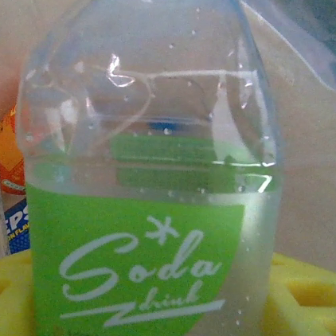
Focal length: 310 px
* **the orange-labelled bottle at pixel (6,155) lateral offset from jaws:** 10 cm to the left
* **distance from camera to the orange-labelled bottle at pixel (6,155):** 22 cm
